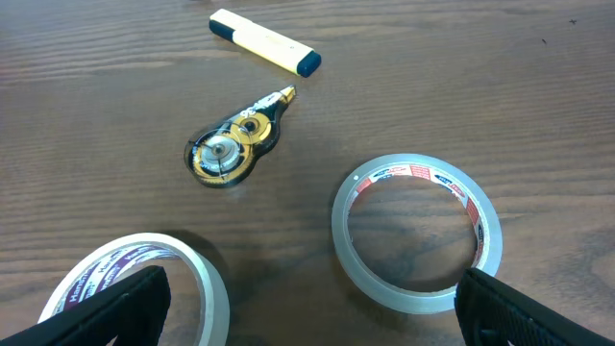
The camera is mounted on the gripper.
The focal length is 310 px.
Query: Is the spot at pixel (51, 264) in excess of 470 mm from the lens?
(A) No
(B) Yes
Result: (A) No
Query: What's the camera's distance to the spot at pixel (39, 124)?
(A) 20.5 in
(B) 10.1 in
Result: (B) 10.1 in
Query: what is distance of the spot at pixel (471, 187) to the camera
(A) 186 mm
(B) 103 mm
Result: (A) 186 mm
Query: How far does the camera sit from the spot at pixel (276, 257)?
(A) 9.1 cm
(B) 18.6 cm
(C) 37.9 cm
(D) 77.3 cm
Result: (B) 18.6 cm
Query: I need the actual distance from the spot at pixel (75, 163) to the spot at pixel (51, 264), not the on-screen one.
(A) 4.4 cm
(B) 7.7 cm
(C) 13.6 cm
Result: (B) 7.7 cm
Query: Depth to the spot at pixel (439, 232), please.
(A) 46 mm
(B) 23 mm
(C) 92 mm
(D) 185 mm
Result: (D) 185 mm
